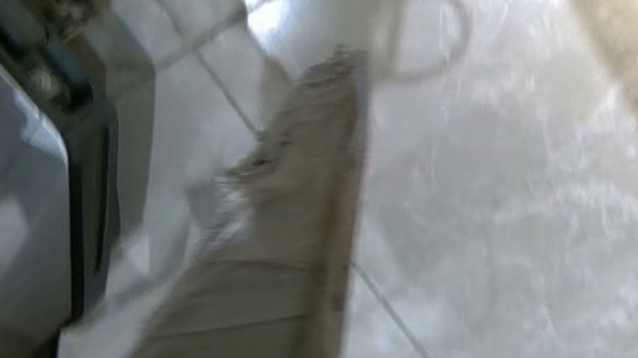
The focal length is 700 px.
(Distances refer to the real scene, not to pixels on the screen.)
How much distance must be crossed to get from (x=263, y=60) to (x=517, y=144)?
260 millimetres

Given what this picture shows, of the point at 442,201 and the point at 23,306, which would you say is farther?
the point at 442,201

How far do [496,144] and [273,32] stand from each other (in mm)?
241

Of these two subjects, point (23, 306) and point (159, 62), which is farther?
point (159, 62)

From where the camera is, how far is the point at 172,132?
72.6cm

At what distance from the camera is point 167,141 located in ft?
2.395

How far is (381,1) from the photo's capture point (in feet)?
2.112

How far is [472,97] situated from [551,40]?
94 millimetres

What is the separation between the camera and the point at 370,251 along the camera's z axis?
74.9 centimetres

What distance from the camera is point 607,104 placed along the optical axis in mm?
644

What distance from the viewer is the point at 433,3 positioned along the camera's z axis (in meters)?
0.636

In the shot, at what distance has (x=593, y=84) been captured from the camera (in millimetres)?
639

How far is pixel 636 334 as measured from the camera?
734mm

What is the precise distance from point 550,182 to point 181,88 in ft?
1.230

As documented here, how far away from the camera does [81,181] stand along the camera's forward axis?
20.94 inches

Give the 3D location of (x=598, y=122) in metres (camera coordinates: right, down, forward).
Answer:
(0.273, -0.054, 0.652)

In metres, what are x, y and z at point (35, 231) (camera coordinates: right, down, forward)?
(-0.191, 0.035, 0.533)

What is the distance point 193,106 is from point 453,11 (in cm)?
26.9

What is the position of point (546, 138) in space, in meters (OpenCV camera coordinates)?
(0.224, -0.039, 0.667)

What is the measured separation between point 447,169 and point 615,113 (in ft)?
0.577
